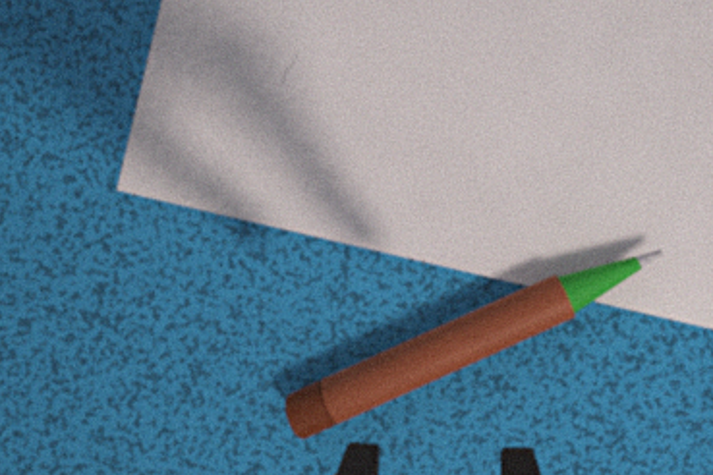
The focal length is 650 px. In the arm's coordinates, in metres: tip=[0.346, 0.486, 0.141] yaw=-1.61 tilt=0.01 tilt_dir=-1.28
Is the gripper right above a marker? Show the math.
Marker: pixel (453, 346)
Spot straight below the gripper: (440, 376)
Offset right in the picture ~ 0.005 m
Offset up in the picture ~ 0.010 m
Picture right, in the arm's axes = (cos(yaw), sin(yaw)) = (cos(-1.61), sin(-1.61)) = (-0.039, -0.999)
Picture up, in the arm's axes = (-sin(yaw), cos(yaw)) = (0.999, -0.039)
Move = offset right * picture right + offset up * picture up = 0.005 * (-0.039, -0.999) + 0.010 * (0.999, -0.039) = (0.010, -0.005) m
New position = tip + move = (0.346, 0.486) + (0.010, -0.005) = (0.356, 0.481) m
Length of the move = sqrt(0.010**2 + (-0.005)**2) = 0.011 m
Lined up (within 0.02 m)? 0.011 < 0.02, so yes
